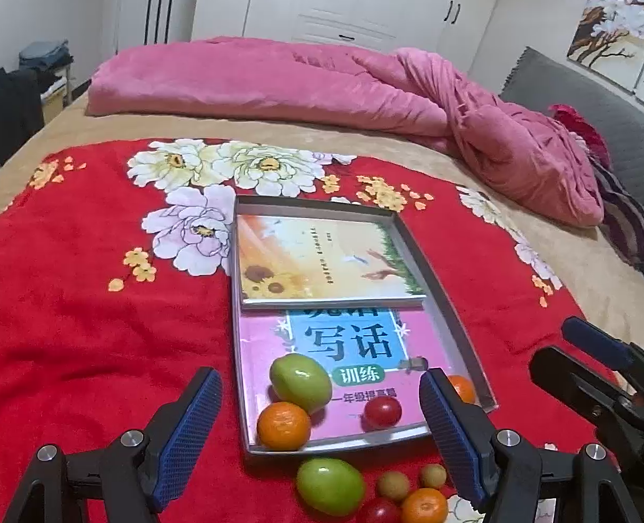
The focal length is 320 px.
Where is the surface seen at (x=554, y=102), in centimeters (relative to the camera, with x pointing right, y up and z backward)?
(139.0, 100.2, -141.6)

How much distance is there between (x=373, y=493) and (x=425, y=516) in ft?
0.152

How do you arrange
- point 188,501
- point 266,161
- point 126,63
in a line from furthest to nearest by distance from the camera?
point 126,63, point 266,161, point 188,501

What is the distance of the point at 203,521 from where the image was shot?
156 mm

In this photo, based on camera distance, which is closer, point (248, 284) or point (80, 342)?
point (80, 342)

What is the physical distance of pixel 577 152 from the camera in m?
0.911

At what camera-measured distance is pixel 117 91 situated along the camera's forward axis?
544 mm

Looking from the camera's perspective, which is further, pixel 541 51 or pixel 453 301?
pixel 541 51

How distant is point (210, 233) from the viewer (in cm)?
36.4

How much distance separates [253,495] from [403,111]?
822mm

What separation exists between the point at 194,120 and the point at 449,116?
64.0 centimetres

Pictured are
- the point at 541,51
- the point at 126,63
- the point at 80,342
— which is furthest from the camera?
the point at 541,51

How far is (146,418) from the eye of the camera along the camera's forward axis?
201 millimetres

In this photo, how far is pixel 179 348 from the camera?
253 mm

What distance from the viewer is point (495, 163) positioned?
671 mm

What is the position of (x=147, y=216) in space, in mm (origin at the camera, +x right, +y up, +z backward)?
(-207, 56, -345)

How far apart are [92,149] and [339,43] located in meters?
2.403

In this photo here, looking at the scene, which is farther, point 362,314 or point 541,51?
point 541,51

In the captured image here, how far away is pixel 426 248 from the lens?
0.440 metres

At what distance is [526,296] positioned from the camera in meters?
0.415

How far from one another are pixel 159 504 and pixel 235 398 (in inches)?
7.59

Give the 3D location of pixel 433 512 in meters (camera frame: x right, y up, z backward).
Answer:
(0.084, -0.186, -0.179)

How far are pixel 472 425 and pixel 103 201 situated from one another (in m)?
0.438
